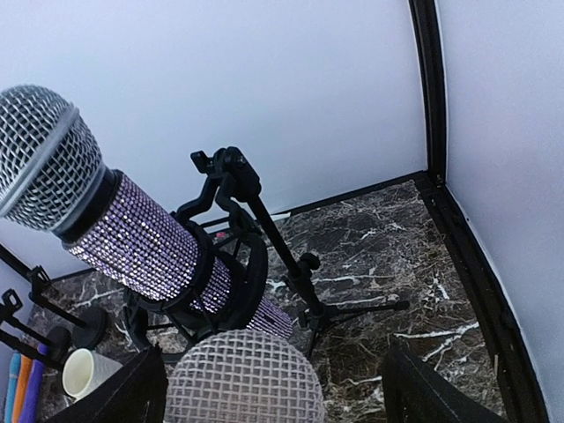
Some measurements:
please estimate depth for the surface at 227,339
7.2 centimeters

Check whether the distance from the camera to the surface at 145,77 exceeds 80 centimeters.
no

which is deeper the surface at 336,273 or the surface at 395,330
the surface at 336,273

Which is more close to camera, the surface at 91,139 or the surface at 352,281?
the surface at 91,139

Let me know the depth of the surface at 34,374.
46.7 centimeters

